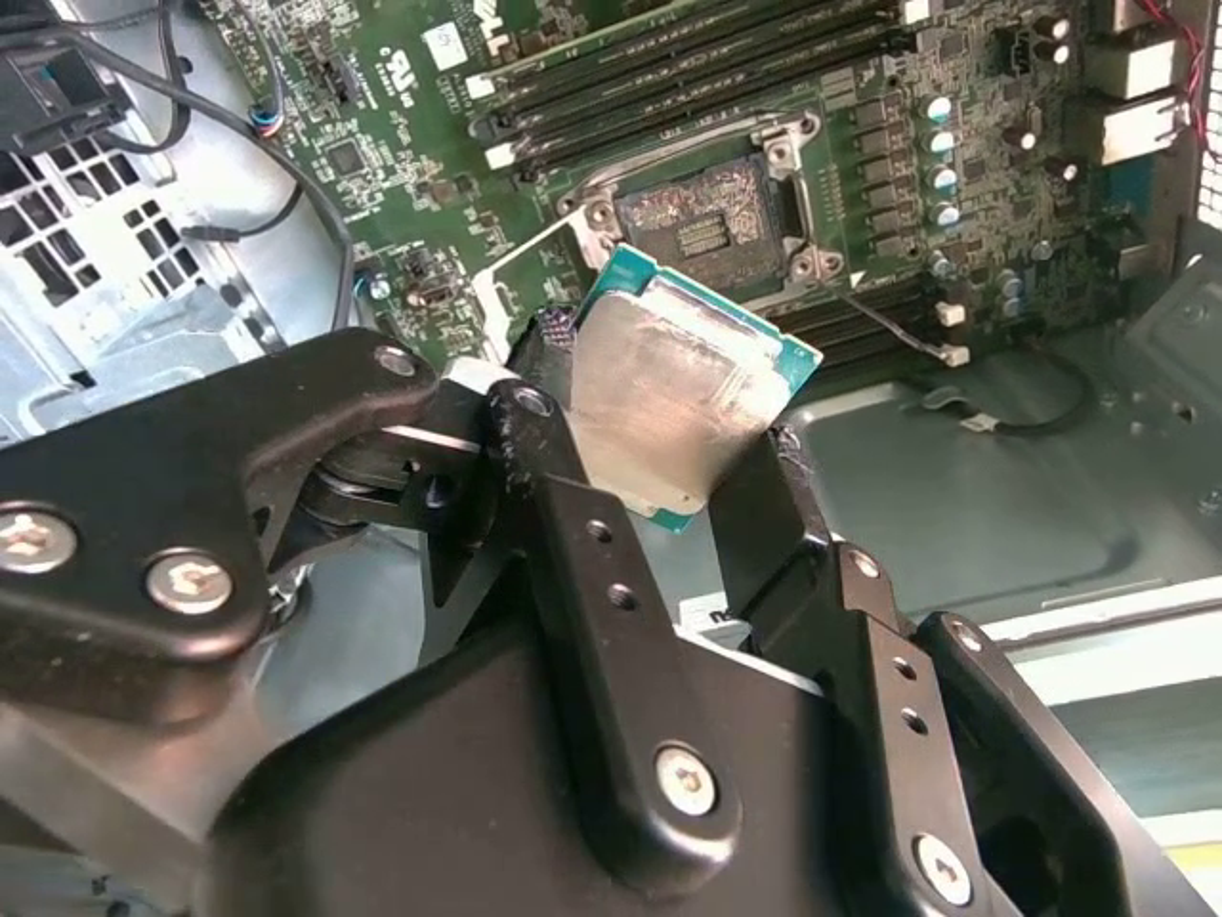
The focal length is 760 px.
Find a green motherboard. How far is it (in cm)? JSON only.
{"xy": [799, 151], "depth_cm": 28.1}
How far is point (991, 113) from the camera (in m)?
0.274
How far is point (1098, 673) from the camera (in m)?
0.226
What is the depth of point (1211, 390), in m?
0.236
